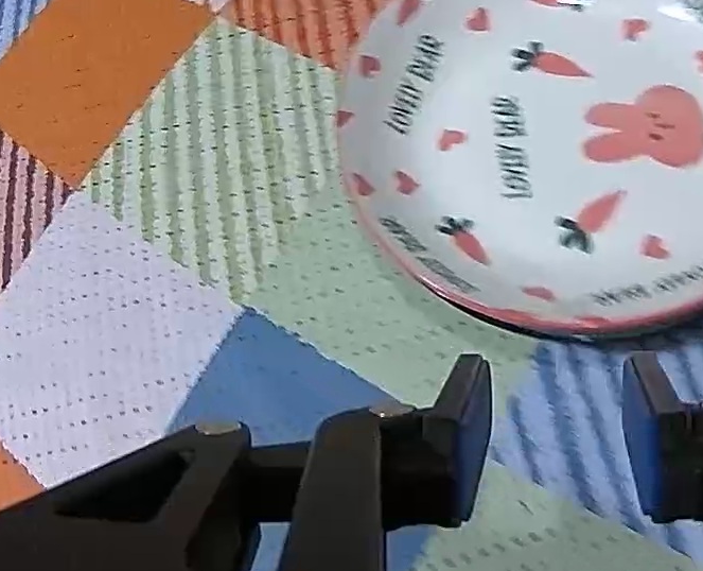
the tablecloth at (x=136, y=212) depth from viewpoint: 38.0 centimeters.
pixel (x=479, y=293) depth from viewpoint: 27.9 centimeters.
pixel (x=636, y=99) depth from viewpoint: 32.2 centimeters.
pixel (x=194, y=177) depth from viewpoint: 38.1 centimeters.
